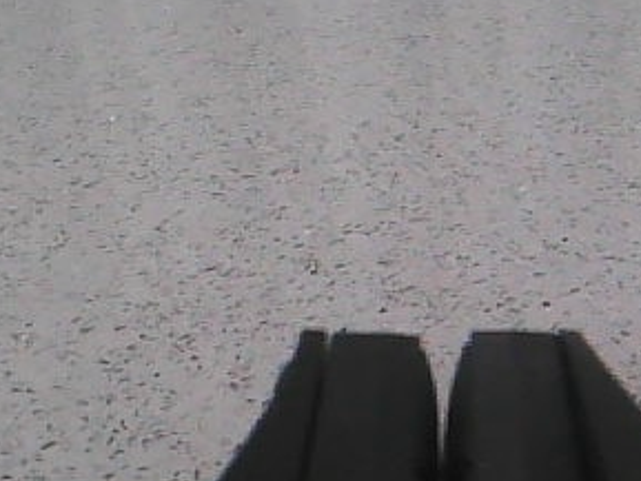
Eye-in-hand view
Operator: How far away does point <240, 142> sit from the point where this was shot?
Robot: I'd estimate 376 millimetres.
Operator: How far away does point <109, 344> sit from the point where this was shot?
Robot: I'd estimate 278 millimetres.
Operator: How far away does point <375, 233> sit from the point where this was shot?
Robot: I'd estimate 309 millimetres.
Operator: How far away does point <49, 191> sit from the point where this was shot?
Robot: I'd estimate 360 millimetres.
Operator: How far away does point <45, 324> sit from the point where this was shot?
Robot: I'd estimate 290 millimetres.
